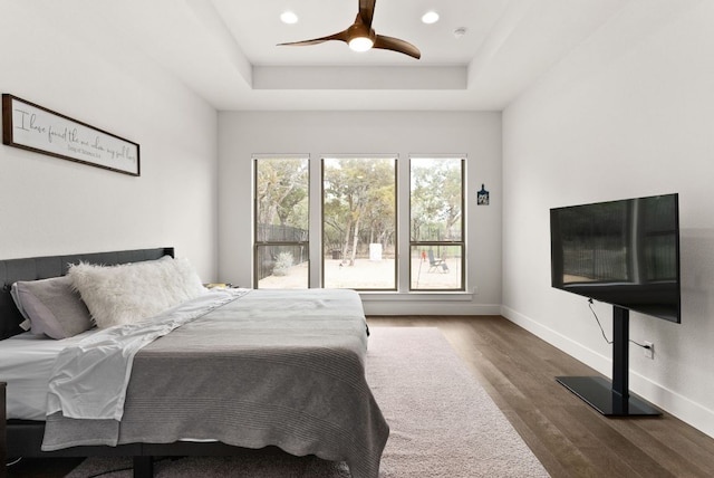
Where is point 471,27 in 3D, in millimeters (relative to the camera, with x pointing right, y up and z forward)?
(1121, 2073, 3809)

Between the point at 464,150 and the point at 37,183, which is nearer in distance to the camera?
the point at 37,183

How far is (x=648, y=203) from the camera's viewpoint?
2369 millimetres

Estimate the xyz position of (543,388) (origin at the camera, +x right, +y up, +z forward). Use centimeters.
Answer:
(143, -114, 297)

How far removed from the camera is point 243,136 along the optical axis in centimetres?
537

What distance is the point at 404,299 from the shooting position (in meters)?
5.44

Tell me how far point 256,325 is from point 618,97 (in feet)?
10.5

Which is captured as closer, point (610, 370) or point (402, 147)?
point (610, 370)

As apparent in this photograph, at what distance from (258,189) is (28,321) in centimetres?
355

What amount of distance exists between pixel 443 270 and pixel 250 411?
13.7ft

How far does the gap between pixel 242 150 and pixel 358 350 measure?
13.7ft

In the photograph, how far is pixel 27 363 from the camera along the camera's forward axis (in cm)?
177

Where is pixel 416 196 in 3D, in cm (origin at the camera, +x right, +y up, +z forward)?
(85, 61, 552)

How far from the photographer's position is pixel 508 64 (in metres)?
3.91

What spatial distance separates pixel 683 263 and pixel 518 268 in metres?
2.42

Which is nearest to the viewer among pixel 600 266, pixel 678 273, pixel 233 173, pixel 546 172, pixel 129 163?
pixel 678 273

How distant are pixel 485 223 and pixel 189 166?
12.8 ft

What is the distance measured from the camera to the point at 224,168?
17.7 ft

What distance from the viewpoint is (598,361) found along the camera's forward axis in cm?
329

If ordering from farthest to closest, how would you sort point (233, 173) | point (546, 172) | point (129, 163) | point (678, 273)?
point (233, 173) → point (546, 172) → point (129, 163) → point (678, 273)

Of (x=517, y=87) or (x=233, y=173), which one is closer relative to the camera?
(x=517, y=87)

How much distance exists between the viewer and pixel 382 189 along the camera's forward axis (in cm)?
552

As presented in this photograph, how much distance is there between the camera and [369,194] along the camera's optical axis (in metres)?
5.54
